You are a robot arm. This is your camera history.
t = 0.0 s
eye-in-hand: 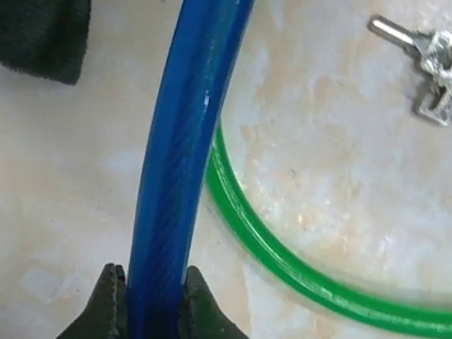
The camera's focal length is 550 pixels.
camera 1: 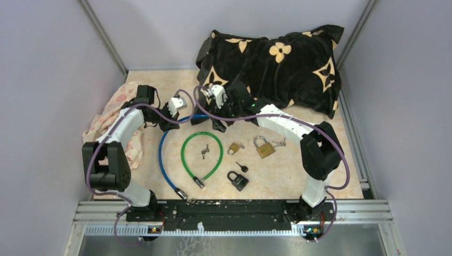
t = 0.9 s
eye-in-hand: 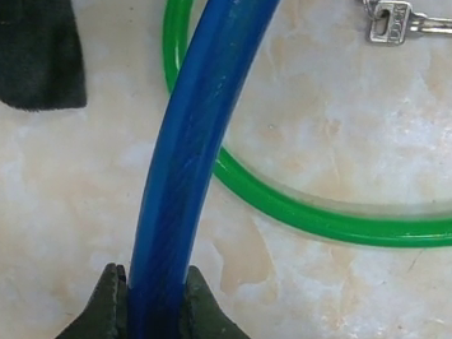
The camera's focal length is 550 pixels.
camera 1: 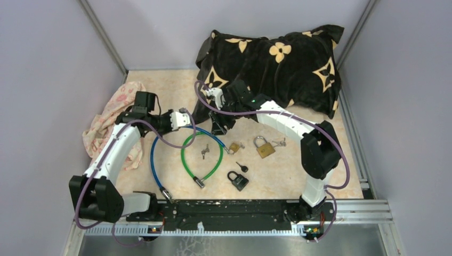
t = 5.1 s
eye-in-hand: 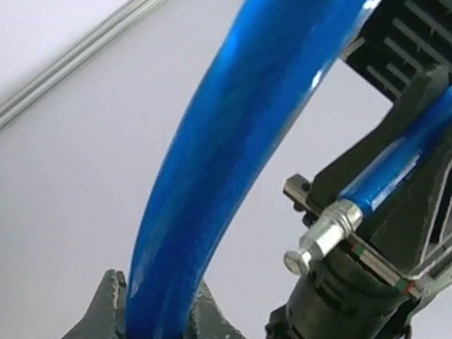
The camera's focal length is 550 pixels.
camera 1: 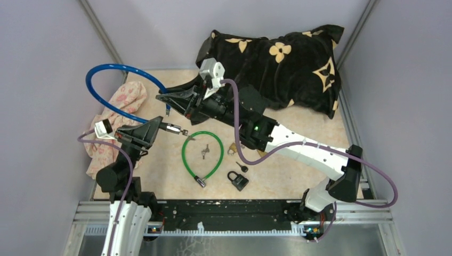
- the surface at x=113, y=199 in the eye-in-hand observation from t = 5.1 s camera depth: 976 millimetres
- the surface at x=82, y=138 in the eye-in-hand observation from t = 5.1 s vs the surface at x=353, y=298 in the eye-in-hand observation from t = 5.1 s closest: the surface at x=353, y=298 in the eye-in-hand observation from t = 5.1 s
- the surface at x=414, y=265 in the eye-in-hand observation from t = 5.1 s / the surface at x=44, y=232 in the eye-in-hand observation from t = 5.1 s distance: 822 millimetres
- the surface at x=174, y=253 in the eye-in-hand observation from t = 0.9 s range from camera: 110 millimetres
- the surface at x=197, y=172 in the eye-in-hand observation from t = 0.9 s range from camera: 104 millimetres
